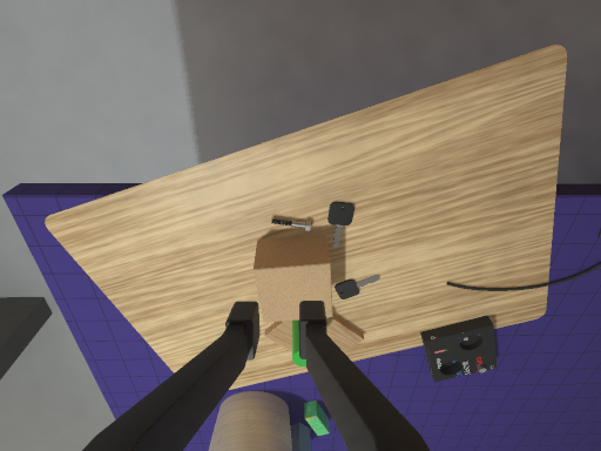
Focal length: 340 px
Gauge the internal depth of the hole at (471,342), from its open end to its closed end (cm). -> 0.7
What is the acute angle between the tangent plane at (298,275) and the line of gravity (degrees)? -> 90
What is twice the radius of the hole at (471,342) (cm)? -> 2.8
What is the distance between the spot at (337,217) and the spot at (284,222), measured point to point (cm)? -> 5.2
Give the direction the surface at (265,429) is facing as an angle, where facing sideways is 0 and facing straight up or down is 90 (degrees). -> 4
